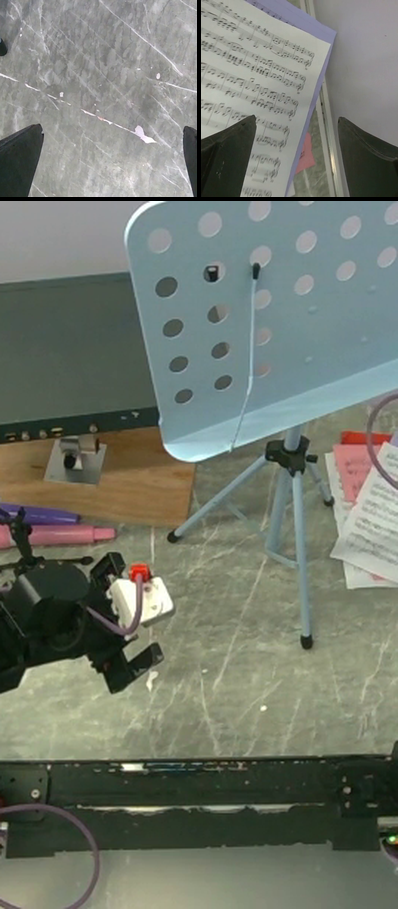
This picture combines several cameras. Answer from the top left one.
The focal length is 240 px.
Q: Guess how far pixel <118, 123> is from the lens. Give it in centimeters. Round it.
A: 34
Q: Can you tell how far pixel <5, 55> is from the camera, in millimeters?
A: 403
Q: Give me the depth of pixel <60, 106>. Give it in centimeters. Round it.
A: 36
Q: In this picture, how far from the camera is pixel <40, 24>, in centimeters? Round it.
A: 39
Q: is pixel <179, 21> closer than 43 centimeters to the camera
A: yes
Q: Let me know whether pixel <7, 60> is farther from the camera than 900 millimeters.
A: no
